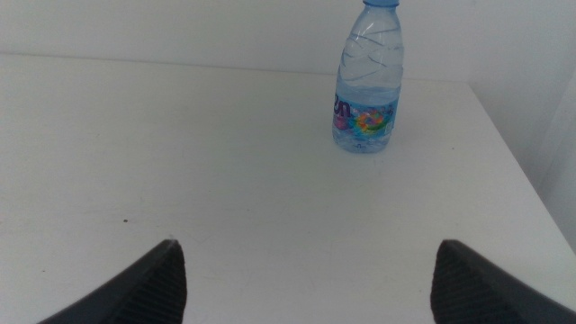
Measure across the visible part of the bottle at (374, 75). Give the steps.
Real span: about 6.2 cm
Endpoints: (338, 70), (401, 80)
Span in the image = sqrt((401 - 338)^2 + (80 - 70)^2) = 64 px
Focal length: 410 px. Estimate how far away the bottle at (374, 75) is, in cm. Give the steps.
Depth = focal length * real span / span in the image = 410 * 6.2 / 64 = 39.7 cm
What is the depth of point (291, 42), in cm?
59.8
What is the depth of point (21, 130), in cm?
44.9
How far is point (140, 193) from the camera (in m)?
0.377
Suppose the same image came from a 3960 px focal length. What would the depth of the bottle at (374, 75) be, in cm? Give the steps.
Depth = focal length * real span / span in the image = 3960 * 6.2 / 64 = 383.6 cm
